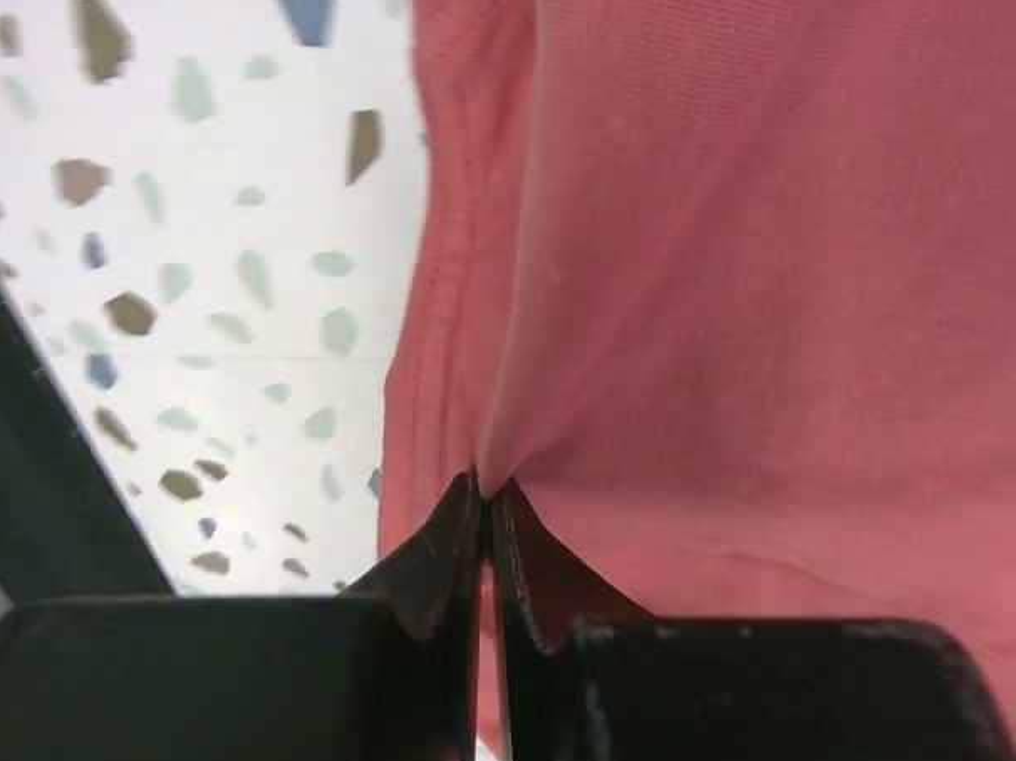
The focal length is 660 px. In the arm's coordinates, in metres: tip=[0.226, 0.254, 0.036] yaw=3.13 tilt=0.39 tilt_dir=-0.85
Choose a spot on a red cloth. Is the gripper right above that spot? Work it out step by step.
Red cloth: at (711, 304)
Where the gripper would land: (521, 408)
Offset right in the image ≈ 0.043 m
Offset up in the image ≈ 0.037 m
Image right, in the arm's axes = (cos(yaw), sin(yaw)) = (cos(3.13), sin(3.13)) = (-1.000, 0.012)
Image up, in the arm's axes = (-sin(yaw), cos(yaw)) = (-0.012, -1.000)
Move = offset right × image right + offset up × image up = 0.043 × (-1.000, 0.012) + 0.037 × (-0.012, -1.000) = (-0.043, -0.036) m
Target = tip + move = (0.226, 0.254) + (-0.043, -0.036) = (0.183, 0.218) m
Length of the move = √((-0.043)² + (-0.036)²) = 0.056 m
Lined up (within 0.02 m)? 0.056 ≥ 0.02, so no
